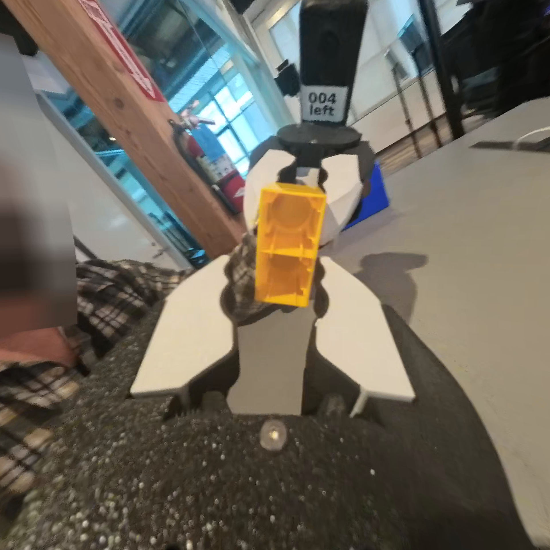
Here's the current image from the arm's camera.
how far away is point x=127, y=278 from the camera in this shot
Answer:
41.6 cm
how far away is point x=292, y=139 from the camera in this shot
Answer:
19.6 cm
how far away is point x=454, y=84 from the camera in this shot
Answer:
193.3 cm
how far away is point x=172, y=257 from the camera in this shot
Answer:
249.4 cm
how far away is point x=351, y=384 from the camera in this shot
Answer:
6.4 cm
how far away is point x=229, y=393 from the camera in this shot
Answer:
32.2 cm
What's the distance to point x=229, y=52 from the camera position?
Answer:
347.0 cm
